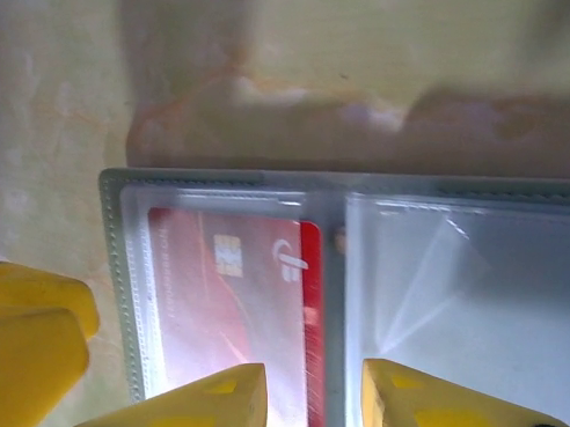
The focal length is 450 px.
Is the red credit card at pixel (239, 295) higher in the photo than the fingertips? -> yes
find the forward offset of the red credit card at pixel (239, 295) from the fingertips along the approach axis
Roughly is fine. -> roughly 3 centimetres
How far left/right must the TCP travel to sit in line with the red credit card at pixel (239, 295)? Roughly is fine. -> 2 centimetres left
